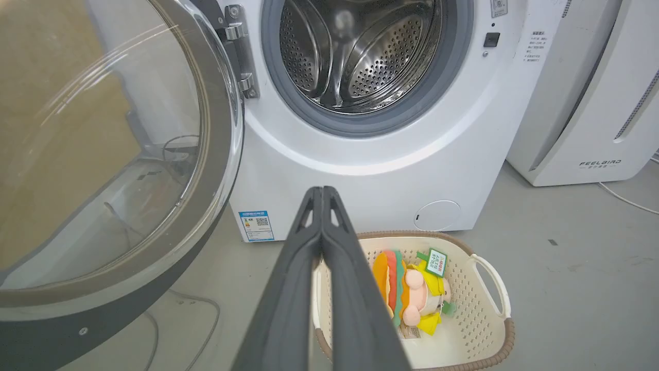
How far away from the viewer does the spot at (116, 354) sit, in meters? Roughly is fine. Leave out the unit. 0.50
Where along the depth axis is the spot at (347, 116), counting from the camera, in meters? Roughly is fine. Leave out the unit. 0.51
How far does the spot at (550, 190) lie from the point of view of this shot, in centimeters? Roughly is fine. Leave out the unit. 81
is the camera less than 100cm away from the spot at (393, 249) yep
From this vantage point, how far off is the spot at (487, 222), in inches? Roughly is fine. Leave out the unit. 28
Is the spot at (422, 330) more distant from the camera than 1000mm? nope
